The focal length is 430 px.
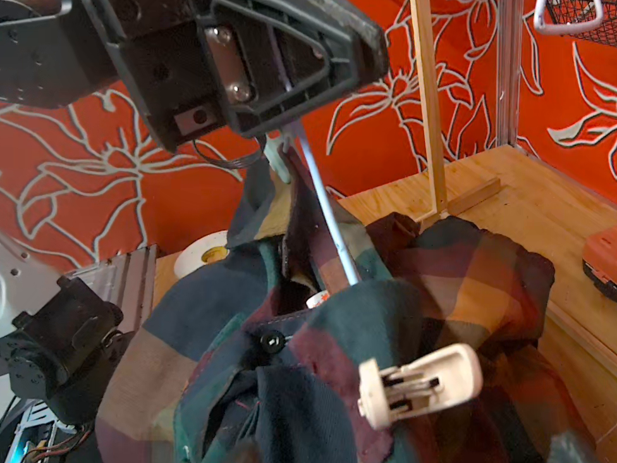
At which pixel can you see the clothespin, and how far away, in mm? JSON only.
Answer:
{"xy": [420, 384], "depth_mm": 119}

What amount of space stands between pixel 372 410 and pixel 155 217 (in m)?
0.742

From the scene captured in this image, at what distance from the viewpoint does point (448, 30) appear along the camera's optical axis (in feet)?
2.467

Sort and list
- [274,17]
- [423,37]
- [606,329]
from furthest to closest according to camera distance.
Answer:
[423,37]
[606,329]
[274,17]

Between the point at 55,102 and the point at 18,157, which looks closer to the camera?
the point at 55,102

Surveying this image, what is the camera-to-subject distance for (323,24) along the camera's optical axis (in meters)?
0.138

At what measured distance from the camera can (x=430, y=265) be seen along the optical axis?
32.0cm

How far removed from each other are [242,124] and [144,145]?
606 millimetres

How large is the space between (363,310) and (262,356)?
94 millimetres

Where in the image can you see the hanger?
[339,239]

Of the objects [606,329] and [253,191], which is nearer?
[253,191]

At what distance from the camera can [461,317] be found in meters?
0.262

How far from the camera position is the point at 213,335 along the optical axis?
0.278 metres

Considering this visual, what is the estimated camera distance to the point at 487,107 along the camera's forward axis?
2.769 feet

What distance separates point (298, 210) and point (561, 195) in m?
0.589

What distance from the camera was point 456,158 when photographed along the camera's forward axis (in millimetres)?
887

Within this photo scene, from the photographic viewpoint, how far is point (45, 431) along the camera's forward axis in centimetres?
54.0

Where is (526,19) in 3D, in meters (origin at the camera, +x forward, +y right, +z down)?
(0.721, 0.410, -0.376)

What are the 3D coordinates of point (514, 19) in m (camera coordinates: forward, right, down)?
(0.737, 0.395, -0.381)
